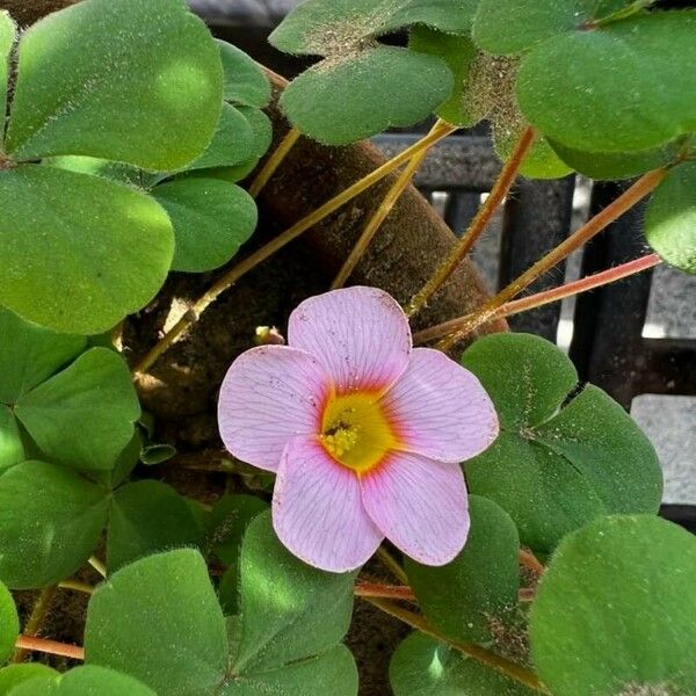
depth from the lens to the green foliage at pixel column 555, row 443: 211 mm.
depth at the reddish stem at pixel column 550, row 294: 222 mm.
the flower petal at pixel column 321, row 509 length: 19 mm.
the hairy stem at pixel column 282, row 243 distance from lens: 237 mm.
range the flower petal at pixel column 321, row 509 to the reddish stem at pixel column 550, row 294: 60 mm.
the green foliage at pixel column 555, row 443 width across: 32 mm.
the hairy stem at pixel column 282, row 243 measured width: 2 mm.
